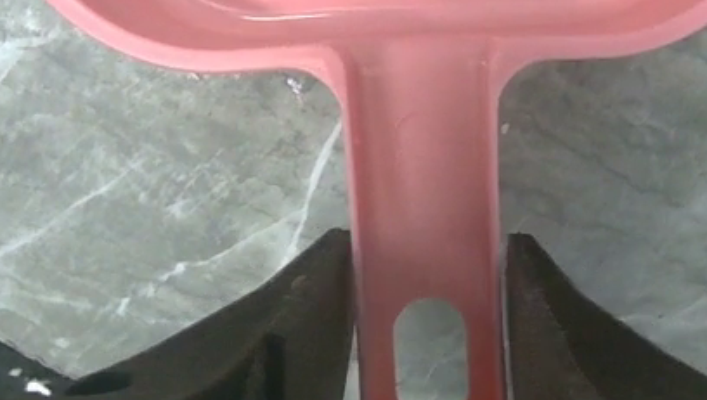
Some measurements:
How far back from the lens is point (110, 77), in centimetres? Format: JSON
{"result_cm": 16.6}

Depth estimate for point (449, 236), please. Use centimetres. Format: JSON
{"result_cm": 13.3}

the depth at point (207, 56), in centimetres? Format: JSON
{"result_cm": 13.2}

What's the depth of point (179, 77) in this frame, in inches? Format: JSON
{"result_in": 6.5}

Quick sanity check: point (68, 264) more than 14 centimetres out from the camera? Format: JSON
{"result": true}

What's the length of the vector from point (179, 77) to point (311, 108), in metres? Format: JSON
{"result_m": 0.028}

